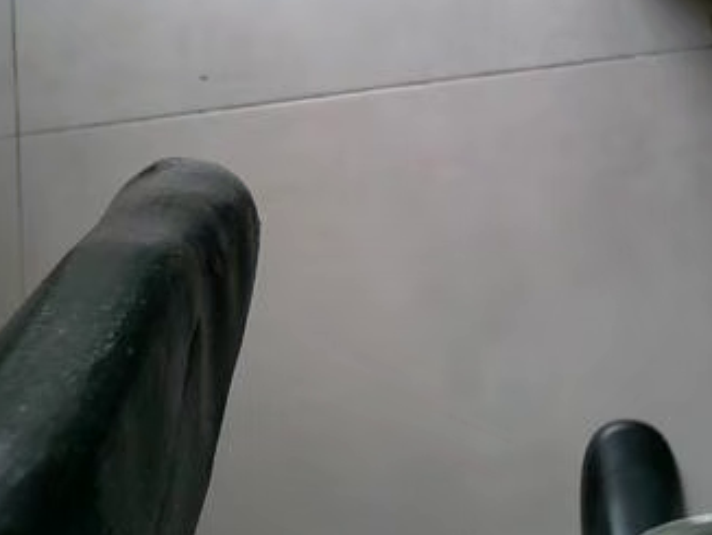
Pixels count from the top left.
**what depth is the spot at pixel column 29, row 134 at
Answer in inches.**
~30.1 inches

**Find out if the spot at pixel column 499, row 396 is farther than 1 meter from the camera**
nope

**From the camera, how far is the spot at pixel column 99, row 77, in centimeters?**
~74.8 centimeters

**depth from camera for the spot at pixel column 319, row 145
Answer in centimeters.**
~70.4 centimeters

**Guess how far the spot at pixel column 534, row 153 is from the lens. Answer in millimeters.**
~666 millimeters

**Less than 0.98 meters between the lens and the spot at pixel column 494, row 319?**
yep

